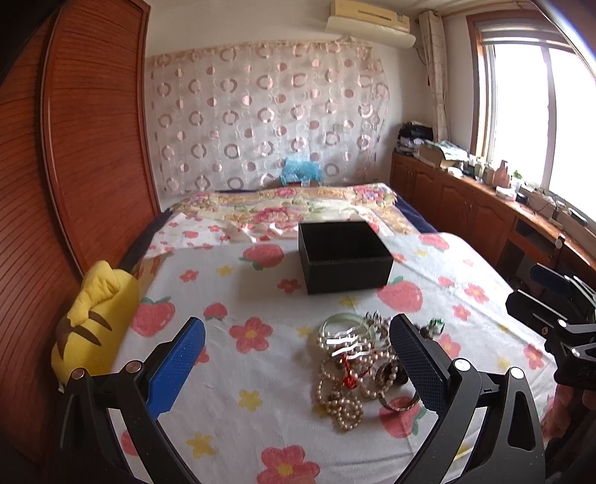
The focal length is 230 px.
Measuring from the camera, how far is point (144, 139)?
946 millimetres

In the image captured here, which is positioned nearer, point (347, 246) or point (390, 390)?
point (390, 390)

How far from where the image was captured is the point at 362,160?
2100 millimetres

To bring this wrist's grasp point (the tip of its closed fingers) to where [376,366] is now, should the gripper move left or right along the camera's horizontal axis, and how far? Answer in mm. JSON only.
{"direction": "right", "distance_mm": 101}

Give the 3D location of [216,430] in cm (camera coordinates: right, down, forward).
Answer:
(-9.0, 19.6, 18.5)

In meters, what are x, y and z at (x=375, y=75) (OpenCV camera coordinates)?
(0.746, -1.715, 1.616)

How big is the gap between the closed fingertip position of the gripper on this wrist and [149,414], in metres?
0.098

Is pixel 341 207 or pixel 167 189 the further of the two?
pixel 167 189

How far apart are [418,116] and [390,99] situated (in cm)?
38.8

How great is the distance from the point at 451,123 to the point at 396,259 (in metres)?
2.103

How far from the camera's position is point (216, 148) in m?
1.872

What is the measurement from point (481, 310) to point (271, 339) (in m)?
0.378

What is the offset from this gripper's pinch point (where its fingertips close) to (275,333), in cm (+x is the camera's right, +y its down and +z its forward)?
(-3.2, 7.7, 17.7)

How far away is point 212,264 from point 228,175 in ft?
6.049

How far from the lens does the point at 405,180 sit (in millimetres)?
1980

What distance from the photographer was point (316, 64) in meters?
1.540

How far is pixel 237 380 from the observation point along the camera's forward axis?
0.802 feet

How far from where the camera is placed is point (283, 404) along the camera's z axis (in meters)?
0.219

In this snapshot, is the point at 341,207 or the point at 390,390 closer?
the point at 390,390

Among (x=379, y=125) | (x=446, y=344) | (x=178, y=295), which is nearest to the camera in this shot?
(x=446, y=344)

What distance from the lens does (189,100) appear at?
5.117 feet

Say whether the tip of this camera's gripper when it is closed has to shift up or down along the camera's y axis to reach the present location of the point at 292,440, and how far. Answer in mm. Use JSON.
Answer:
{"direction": "down", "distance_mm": 163}

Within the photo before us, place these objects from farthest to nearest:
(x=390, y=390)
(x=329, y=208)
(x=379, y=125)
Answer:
(x=379, y=125) → (x=329, y=208) → (x=390, y=390)

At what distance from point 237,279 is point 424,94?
2630mm

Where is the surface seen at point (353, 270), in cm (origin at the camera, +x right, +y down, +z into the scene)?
(8.4, 2.5, 33.8)

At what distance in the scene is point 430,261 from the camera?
44.6 centimetres

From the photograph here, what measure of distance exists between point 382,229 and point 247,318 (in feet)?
3.214
